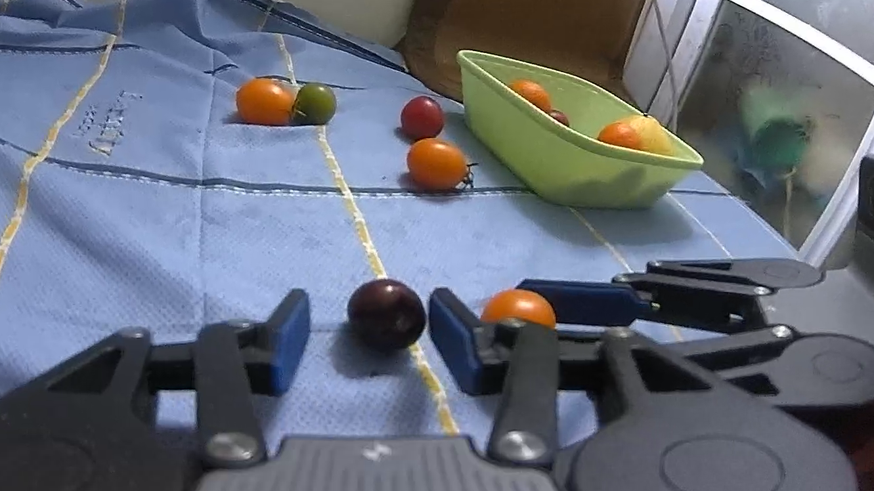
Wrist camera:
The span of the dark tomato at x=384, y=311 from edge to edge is 26 mm.
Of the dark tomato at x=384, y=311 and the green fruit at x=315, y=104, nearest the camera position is the dark tomato.
